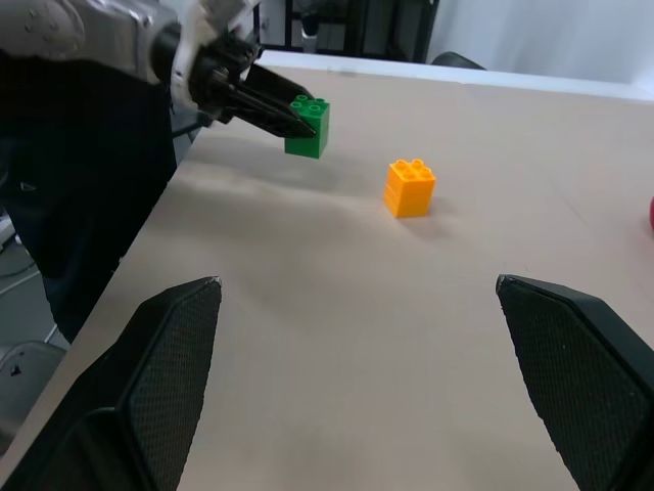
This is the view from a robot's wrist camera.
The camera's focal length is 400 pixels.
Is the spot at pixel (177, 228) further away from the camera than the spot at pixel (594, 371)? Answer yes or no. Yes
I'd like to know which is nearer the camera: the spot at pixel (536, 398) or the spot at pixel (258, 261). spot at pixel (536, 398)
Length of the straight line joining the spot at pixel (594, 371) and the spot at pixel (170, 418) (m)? 0.073
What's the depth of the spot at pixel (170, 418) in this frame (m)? 0.069
